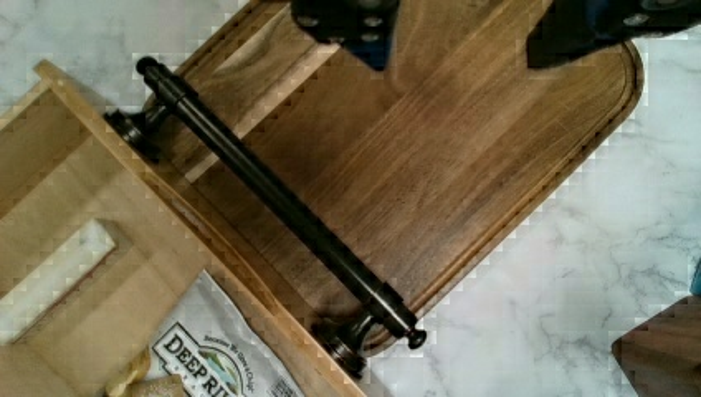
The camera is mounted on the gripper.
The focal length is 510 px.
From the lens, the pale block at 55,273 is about 16 inches away.
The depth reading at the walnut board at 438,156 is 18 inches.
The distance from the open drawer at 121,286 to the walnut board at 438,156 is 12 inches.
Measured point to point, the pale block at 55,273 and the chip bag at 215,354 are 5 inches apart.
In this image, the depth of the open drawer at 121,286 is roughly 17 inches.
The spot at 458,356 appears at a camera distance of 17 inches.
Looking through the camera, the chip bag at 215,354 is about 16 inches away.
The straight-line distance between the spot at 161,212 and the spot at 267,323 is 5 inches.
